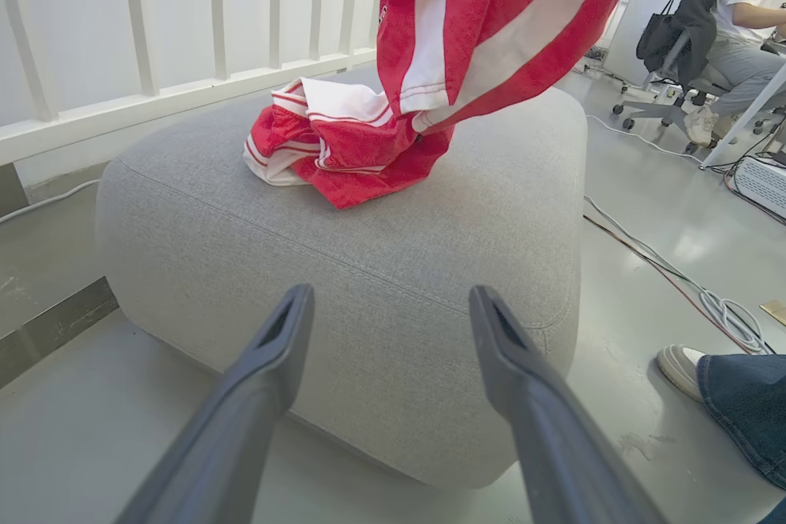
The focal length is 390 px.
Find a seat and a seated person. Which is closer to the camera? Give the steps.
Seat: at (361, 271), depth ≈ 34.1 cm
Seated person: at (747, 49), depth ≈ 179.2 cm
Comparison: 34.1 < 179.2
Closer to the camera: seat
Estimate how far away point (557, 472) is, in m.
0.062
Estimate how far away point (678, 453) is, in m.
0.618
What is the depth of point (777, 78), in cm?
155.0
